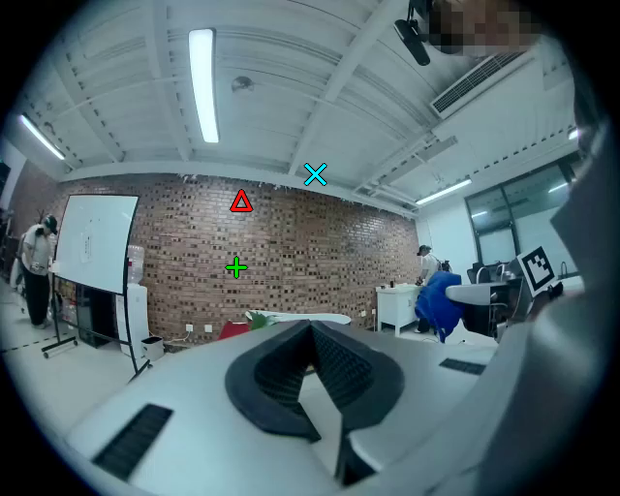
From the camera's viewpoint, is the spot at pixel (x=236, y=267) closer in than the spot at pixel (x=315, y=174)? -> yes
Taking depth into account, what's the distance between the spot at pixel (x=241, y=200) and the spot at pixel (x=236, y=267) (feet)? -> 3.6
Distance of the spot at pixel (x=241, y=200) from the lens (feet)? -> 7.3
